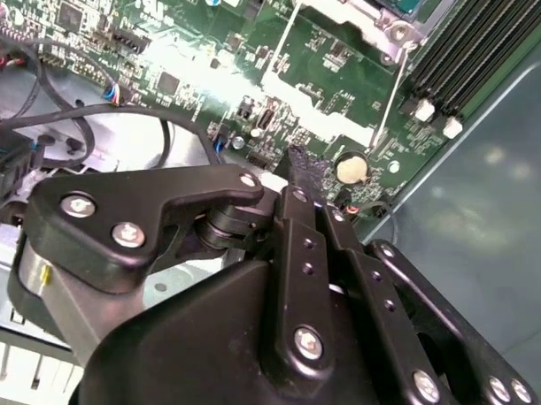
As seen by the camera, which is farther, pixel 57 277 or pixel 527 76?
pixel 527 76

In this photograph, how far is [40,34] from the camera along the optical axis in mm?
189

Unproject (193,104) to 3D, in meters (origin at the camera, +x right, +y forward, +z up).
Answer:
(-0.046, 0.209, 0.058)

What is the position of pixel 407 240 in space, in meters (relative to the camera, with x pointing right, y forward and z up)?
(0.083, 0.214, -0.023)

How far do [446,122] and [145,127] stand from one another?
0.607 ft

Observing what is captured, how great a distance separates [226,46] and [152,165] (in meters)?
0.102

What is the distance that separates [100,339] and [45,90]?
0.635 ft

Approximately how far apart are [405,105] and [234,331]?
0.533 ft

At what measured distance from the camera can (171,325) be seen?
0.200 feet

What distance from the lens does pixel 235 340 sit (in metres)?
0.065

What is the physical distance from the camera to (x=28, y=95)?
199 millimetres

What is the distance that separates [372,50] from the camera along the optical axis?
0.188 metres

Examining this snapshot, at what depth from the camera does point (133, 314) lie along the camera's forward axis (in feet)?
0.224

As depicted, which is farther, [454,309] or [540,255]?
[540,255]

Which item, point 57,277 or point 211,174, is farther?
point 211,174

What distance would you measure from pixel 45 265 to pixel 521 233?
205mm

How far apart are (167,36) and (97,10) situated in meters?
0.037

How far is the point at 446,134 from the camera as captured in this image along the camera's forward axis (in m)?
0.194

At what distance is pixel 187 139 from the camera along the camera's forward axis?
237mm

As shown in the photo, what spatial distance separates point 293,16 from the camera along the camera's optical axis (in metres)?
0.177

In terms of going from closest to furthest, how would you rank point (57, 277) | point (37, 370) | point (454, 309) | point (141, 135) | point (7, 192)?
point (57, 277) → point (454, 309) → point (7, 192) → point (141, 135) → point (37, 370)

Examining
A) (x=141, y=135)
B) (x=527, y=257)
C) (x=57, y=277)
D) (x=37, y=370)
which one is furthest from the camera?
(x=37, y=370)

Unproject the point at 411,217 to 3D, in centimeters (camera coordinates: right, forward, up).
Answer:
(8.8, 22.0, -0.9)
